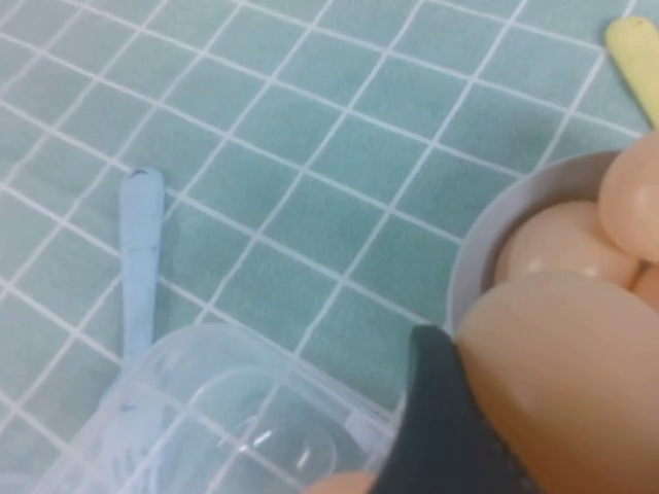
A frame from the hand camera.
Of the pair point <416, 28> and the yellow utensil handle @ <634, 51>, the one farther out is point <416, 28>.
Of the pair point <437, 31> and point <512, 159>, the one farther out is point <437, 31>.
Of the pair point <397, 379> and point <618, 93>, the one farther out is point <618, 93>.
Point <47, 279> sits 29.1 cm from the camera.
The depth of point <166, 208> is 29.5 cm.
